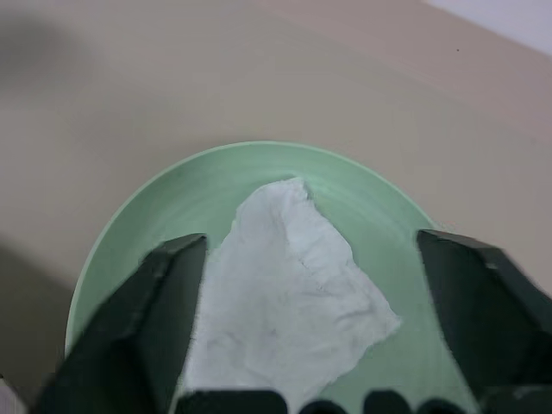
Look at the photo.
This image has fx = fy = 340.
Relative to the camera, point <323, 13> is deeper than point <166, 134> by 0.131m.
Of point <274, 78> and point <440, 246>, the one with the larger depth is point <274, 78>.
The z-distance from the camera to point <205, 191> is 0.196m.
